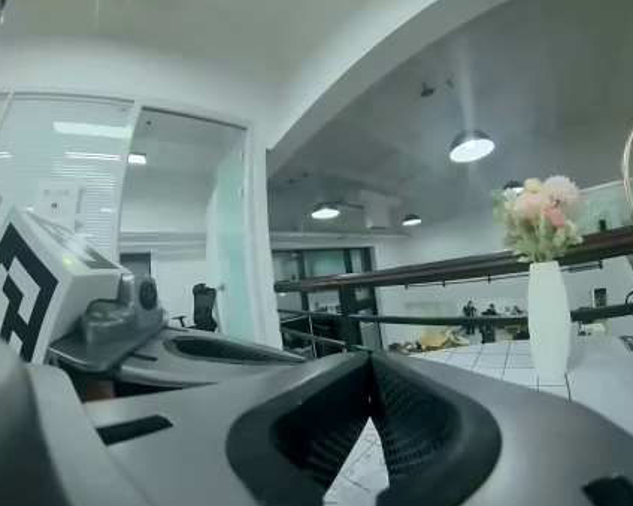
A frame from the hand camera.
Which object lies further away from the lens, point (x=173, y=258) or point (x=344, y=73)?
(a) point (x=344, y=73) (b) point (x=173, y=258)
=> b
Point (x=199, y=197) — depth?
(a) 95 cm (b) 852 cm (c) 197 cm (d) 409 cm
=> d
State how much farther from the camera point (x=485, y=106) is than point (x=285, y=123).
(a) 53 cm (b) 89 cm (c) 19 cm (d) 32 cm
=> a
Find the real distance, not the image one, between point (x=344, y=73) and point (x=173, y=258).
(a) 416 cm (b) 90 cm (c) 895 cm (d) 194 cm
=> a
Does the gap between the lens and point (x=182, y=250) exceed 680 cm?
(a) No (b) Yes
=> a
